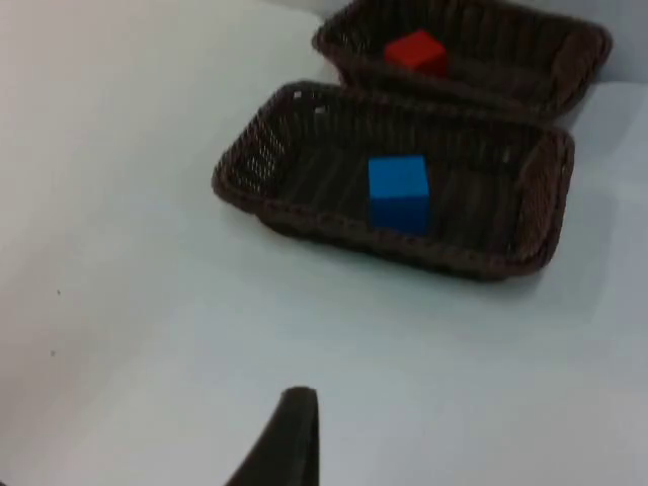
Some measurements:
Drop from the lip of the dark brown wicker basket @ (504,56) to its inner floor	5.5cm
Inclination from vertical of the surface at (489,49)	18 deg
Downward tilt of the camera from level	46 deg
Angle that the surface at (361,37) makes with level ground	67 deg
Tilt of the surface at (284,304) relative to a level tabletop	0 deg
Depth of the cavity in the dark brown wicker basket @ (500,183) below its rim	5.0cm
